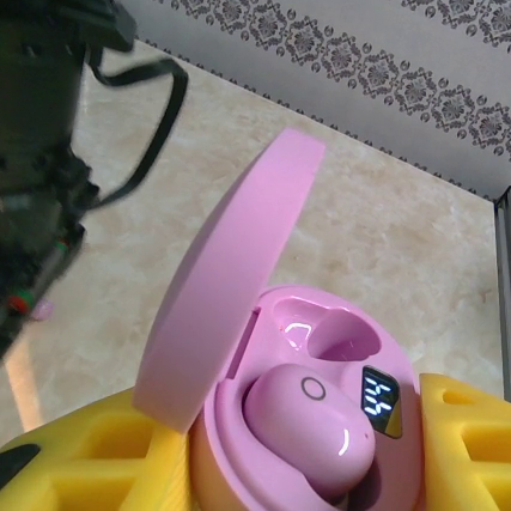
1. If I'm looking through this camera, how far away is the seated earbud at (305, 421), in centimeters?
6.7 cm
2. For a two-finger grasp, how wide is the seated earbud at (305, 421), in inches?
0.5 in
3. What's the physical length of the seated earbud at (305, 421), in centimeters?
2.1 cm
